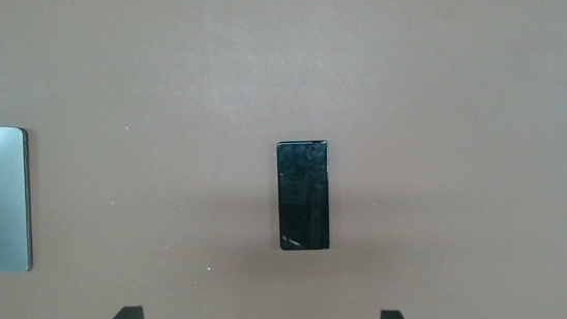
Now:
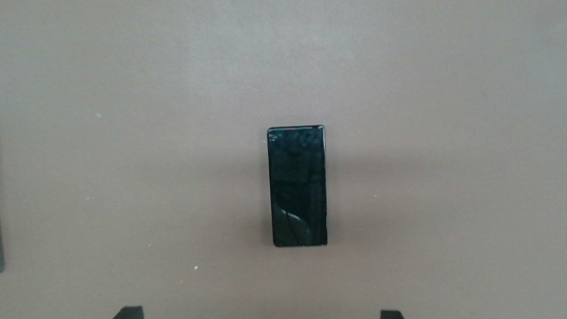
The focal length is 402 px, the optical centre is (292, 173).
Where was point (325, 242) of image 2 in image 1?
[327, 247]
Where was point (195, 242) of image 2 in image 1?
[208, 246]
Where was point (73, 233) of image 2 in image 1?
[98, 235]
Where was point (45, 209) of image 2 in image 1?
[73, 213]
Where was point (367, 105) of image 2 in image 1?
[366, 123]
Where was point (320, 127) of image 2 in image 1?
[324, 142]
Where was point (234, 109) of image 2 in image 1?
[248, 125]
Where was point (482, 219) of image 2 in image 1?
[470, 228]
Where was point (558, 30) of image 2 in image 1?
[533, 61]
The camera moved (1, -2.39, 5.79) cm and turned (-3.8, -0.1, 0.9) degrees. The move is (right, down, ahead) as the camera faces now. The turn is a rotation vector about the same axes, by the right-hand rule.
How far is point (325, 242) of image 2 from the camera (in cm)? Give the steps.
Match in image 1: (327, 247)
Lens distortion: small
Without the rotation = (327, 247) rotated by (3.8, 0.1, -0.9) degrees = (328, 219)
Parallax in y = 219 - 242 = -23 px
Pixels from centre = 219 - 173 = 46 px
Depth = (focal length * move down - pixels from centre * move ahead) / parallax = (402 * (-2.39) - 46 * 5.79) / (-23) = (-960.78 - 266.34) / (-23) = -1227.12 / (-23) = 53.4 cm
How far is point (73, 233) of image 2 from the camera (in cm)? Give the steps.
Match in image 1: (98, 235)
Lens distortion: small
Without the rotation = (98, 235) rotated by (3.8, 0.1, -0.9) degrees = (101, 211)
Parallax in x = 101 - 73 = 28 px
Pixels from centre = 101 - 292 = -191 px
Depth = (focal length * move right - pixels from centre * move ahead) / parallax = (402 * 1 - (-191) * 5.79) / 28 = (402 - (-1105.89)) / 28 = 1507.89 / 28 = 53.9 cm
